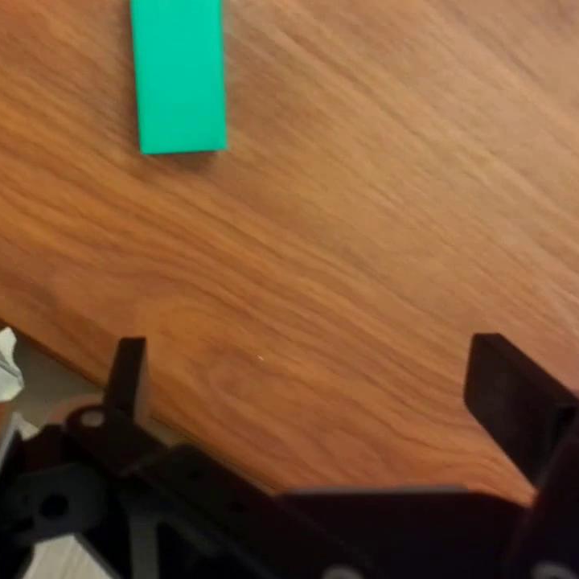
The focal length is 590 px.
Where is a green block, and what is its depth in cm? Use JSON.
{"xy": [176, 25], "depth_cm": 22.4}
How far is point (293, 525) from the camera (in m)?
0.079
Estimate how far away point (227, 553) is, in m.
0.077
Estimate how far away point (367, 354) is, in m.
0.263
